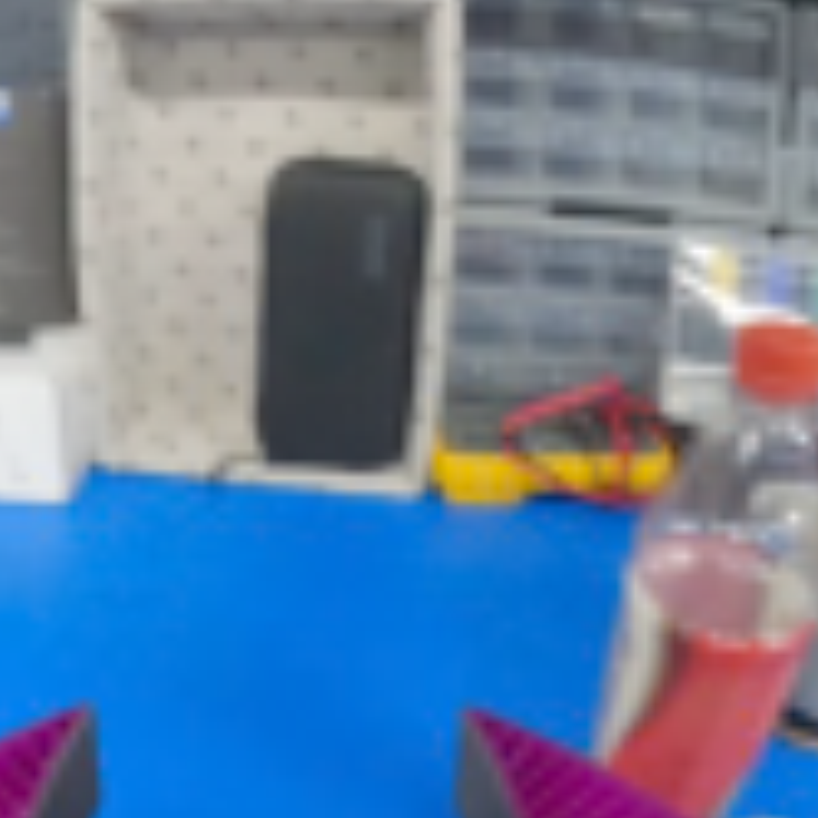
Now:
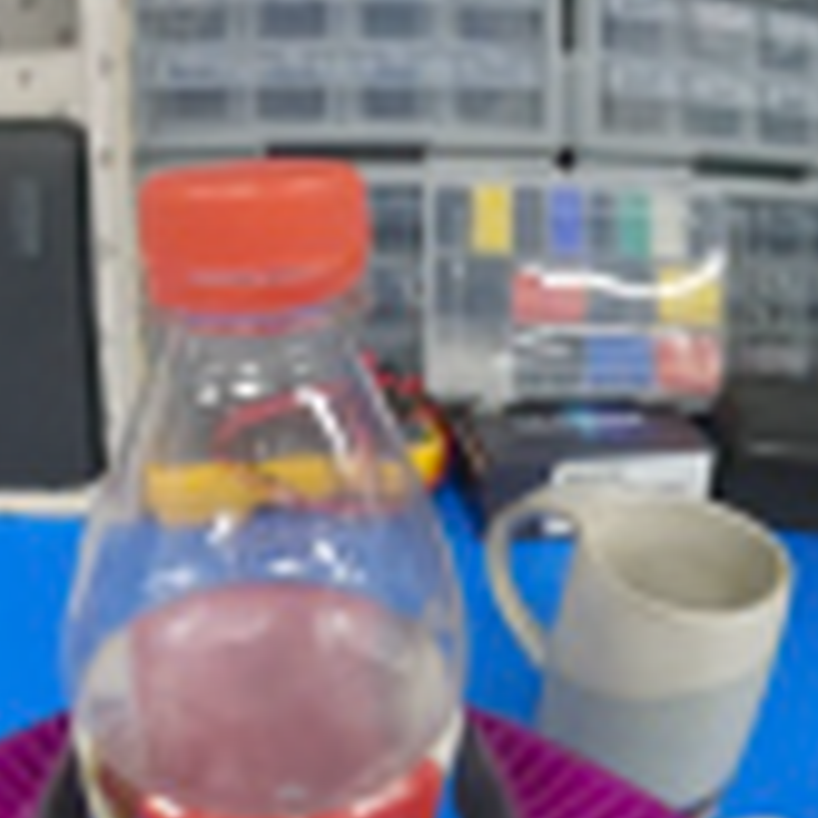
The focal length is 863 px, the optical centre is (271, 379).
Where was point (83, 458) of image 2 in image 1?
[388, 444]
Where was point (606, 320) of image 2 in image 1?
hidden
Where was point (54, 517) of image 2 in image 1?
[360, 492]
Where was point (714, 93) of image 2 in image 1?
out of view
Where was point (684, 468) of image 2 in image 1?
out of view
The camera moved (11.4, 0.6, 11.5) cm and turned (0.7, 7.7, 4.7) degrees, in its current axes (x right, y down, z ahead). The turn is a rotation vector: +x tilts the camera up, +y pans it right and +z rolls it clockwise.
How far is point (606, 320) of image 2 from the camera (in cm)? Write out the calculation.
Same point in image 1: hidden, so can't triangulate
Depth by eye ≈ 48.9 cm
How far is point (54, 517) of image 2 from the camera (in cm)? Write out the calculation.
Same point in image 1: (360, 492)
Lens distortion: small
Without the rotation = (360, 492) rotated by (-0.7, -7.7, -4.7) degrees = (253, 499)
Parallax in x = 253 − 54 = 199 px
Pixels from centre = 253 − 271 = -18 px
Depth = (focal length × move right − pixels from centre × move ahead) / parallax = (863 × 11.4 − (-18) × 11.5) / 199 = (9838.2 − (-207)) / 199 = 10045.2 / 199 = 50.5 cm
